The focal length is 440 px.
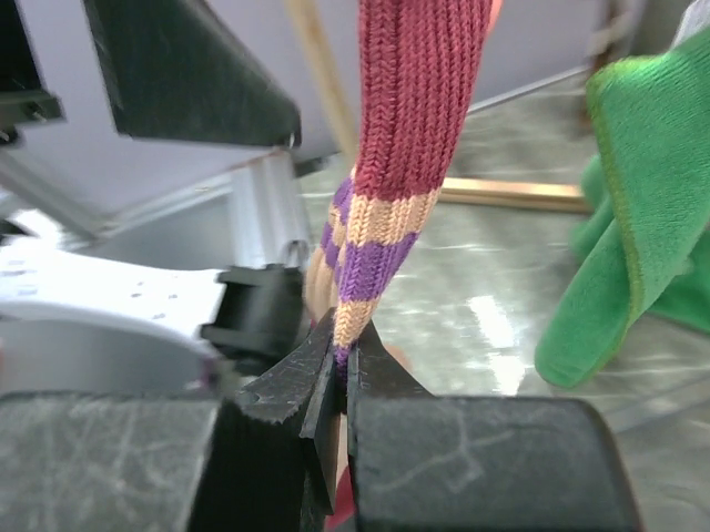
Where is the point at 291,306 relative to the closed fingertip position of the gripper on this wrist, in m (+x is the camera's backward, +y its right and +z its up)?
(-0.205, -0.053, -0.016)

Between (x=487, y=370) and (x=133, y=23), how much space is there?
0.391 meters

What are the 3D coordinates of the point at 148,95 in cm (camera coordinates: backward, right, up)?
(-14.1, -7.0, 5.5)

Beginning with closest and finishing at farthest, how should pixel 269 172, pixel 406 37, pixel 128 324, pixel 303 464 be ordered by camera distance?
pixel 303 464, pixel 406 37, pixel 128 324, pixel 269 172

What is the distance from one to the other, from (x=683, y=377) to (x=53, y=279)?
21.25 inches

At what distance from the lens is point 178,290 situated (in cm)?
34.5

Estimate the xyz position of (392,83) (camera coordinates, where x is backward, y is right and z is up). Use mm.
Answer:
(-78, 5, 32)

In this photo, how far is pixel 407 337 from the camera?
455 millimetres

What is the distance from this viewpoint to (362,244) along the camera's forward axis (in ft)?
0.303

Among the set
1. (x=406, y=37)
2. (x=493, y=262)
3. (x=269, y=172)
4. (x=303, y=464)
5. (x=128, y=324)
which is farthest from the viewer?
(x=269, y=172)

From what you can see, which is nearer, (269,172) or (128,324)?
(128,324)

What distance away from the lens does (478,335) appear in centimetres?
44.0

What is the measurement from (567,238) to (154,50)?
441 mm

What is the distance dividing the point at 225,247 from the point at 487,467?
0.560 metres

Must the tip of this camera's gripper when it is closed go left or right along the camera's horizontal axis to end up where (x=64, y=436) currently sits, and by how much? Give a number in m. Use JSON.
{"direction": "left", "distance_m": 0.017}

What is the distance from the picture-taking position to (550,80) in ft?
1.942

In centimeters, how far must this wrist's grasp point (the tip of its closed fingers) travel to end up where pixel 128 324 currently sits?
27.0

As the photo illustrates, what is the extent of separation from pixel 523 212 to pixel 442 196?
93 millimetres

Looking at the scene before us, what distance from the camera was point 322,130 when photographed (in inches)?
23.52

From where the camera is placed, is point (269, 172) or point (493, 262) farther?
point (269, 172)

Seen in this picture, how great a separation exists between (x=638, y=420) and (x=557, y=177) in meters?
0.270

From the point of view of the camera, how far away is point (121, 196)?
600 millimetres

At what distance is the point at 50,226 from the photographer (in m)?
0.627

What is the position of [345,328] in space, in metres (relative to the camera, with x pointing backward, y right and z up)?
(-0.105, -0.004, -0.016)

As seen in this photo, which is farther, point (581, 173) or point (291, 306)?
point (581, 173)

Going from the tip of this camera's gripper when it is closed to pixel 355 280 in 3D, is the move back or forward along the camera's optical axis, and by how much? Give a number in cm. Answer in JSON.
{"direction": "back", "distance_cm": 5.2}

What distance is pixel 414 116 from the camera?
81mm
